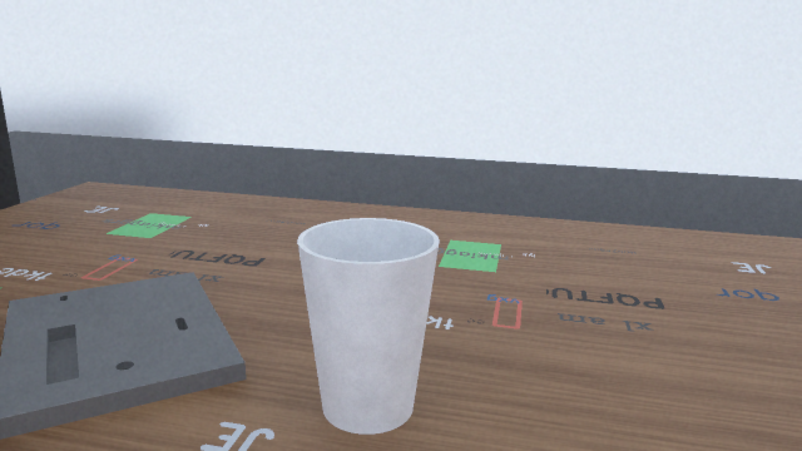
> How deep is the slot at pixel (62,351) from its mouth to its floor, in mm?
11
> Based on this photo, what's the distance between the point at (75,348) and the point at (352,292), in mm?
248
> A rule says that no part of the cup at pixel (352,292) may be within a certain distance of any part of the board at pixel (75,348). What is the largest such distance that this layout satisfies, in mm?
58
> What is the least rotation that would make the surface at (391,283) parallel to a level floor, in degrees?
84
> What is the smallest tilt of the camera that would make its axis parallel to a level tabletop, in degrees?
18
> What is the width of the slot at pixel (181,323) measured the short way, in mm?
7
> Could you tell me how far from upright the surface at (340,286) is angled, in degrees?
6
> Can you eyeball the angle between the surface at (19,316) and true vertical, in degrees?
90
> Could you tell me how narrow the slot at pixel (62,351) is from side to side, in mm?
18
